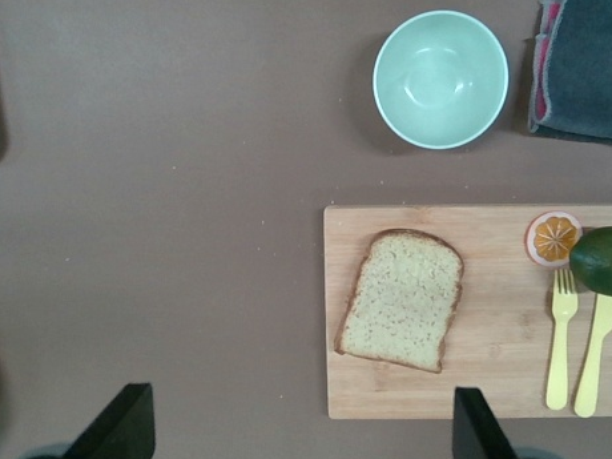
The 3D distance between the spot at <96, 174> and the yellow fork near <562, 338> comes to 0.520m.
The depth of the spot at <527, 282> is 0.524m.
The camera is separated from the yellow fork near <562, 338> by 0.531m.
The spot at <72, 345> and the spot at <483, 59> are 0.529m apart.
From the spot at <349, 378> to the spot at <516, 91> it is 0.349m.
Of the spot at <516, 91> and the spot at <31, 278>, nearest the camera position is the spot at <516, 91>.
